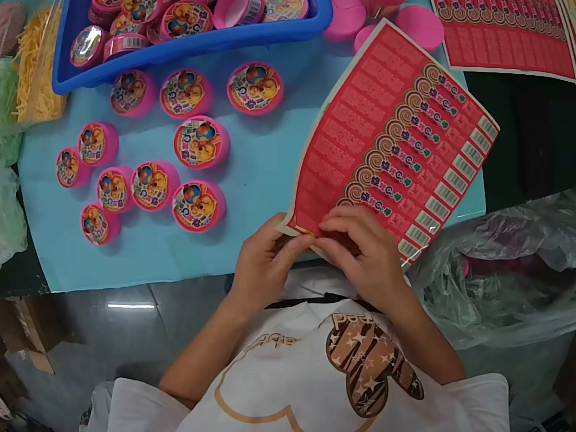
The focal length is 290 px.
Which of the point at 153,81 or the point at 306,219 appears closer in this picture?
the point at 306,219

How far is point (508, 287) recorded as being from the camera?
1.912 feet

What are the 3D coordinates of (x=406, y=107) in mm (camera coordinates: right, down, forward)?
(137, -126, 293)

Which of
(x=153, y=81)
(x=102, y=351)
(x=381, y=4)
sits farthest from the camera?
(x=102, y=351)

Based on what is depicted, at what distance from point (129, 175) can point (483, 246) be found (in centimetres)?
62.6

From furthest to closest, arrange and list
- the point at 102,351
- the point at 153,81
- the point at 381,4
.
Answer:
the point at 102,351 > the point at 153,81 > the point at 381,4

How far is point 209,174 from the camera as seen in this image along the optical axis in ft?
1.141

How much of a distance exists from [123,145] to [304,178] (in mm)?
267

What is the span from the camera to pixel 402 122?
0.979 feet

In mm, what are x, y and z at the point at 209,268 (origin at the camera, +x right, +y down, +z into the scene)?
(-108, 72, 377)

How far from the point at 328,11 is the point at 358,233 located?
22.4 cm

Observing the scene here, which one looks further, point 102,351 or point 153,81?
point 102,351

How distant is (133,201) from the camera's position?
33.6cm

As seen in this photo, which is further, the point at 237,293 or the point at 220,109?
the point at 220,109

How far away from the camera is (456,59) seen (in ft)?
0.949

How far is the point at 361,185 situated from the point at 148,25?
346 mm

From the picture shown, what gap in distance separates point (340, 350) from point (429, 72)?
314 millimetres

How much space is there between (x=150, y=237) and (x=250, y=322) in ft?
0.642

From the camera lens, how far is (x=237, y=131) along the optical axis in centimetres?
33.2

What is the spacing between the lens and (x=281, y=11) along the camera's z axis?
0.269 m

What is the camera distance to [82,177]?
34.3 cm

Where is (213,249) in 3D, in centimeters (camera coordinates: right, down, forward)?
(-9.8, 4.5, 36.9)

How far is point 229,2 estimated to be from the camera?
27.7 centimetres
